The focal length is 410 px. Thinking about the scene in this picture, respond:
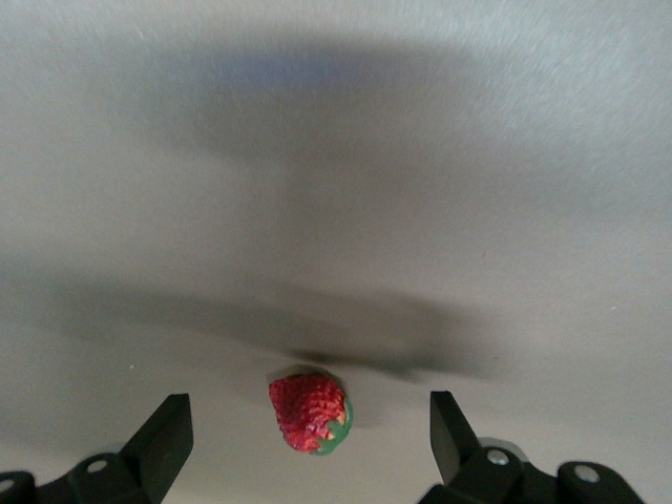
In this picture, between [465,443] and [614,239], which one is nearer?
[465,443]

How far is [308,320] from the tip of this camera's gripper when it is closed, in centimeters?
3.3

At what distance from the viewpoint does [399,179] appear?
0.144 metres

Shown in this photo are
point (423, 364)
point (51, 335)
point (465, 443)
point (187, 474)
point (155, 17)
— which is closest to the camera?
point (465, 443)

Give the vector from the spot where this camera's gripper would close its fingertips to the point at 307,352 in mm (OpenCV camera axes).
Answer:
(-3, -16, 17)

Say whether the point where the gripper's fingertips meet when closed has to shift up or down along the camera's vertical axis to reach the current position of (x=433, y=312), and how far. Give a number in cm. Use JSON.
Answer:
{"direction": "up", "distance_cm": 3.6}

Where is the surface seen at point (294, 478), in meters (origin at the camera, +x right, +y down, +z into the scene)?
(-0.024, 0.120, 0.215)

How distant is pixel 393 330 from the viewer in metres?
0.169

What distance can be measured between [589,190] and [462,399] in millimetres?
100

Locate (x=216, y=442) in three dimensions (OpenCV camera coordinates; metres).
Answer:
(-0.064, 0.100, 0.213)

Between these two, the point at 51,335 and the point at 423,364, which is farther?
the point at 51,335

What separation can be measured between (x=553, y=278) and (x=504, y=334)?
2.9cm

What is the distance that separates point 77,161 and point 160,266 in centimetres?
5.2

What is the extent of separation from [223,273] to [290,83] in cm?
8.1

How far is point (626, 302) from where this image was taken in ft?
0.490

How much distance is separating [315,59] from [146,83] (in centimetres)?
6.2

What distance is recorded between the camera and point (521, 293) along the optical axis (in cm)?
15.4

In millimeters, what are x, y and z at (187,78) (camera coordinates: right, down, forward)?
(-53, -61, 141)

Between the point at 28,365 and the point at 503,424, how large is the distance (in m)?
0.239

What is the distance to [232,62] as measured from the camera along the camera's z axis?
0.137m

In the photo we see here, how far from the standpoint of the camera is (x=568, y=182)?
0.136 m

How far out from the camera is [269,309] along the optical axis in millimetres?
175

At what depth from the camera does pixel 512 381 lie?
17.0 centimetres

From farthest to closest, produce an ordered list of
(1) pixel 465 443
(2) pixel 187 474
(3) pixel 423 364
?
(2) pixel 187 474 → (3) pixel 423 364 → (1) pixel 465 443

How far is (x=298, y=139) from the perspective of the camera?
0.144m

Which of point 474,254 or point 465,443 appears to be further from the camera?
point 474,254

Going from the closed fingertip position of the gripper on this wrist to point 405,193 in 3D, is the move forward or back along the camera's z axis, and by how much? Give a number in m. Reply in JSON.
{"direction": "back", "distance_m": 0.018}
